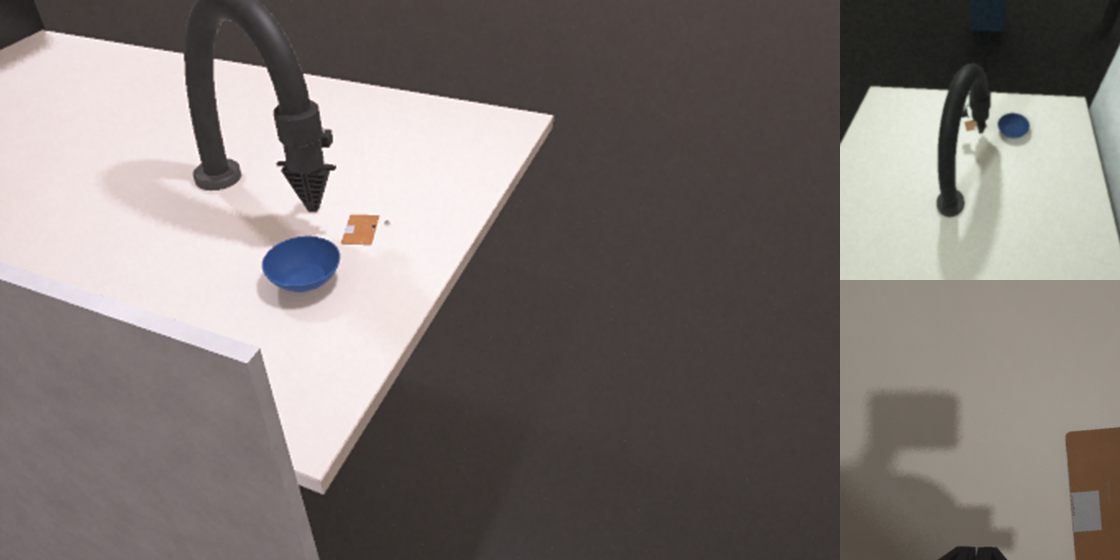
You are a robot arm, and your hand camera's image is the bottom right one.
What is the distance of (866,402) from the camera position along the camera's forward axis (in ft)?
0.464

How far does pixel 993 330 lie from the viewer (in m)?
0.136

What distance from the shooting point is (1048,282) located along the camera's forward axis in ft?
0.438

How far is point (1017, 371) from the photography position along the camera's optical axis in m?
0.134

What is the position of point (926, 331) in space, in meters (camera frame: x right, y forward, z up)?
(-0.029, 0.139, 0.048)

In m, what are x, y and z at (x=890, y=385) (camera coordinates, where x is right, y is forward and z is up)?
(-0.048, 0.140, 0.019)

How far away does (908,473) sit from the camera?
138 mm

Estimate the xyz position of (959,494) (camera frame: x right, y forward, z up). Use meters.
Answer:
(-0.011, 0.135, -0.042)

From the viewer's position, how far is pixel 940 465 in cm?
13.7

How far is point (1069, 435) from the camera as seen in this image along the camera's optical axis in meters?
0.130

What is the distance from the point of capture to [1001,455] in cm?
13.4

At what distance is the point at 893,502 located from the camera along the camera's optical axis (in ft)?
0.455

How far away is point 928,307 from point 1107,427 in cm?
11.8

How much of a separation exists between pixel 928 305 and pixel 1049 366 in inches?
2.91
